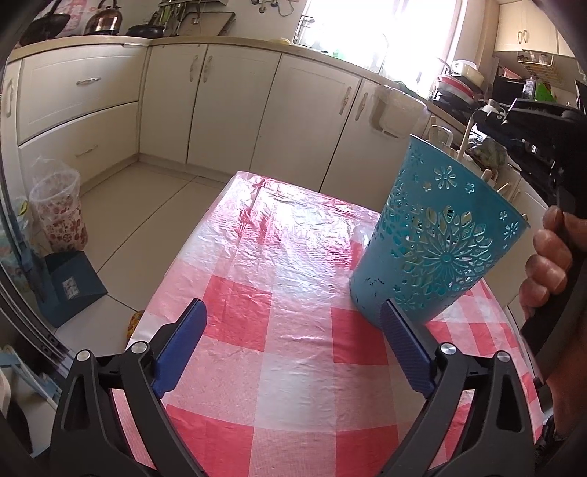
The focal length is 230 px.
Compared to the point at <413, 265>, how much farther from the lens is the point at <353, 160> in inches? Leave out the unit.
34.1
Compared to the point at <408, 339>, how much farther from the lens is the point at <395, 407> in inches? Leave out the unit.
2.2
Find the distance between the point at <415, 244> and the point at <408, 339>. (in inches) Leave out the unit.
3.6
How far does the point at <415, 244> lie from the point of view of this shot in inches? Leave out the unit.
5.7
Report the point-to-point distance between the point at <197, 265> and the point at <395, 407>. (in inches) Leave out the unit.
8.1
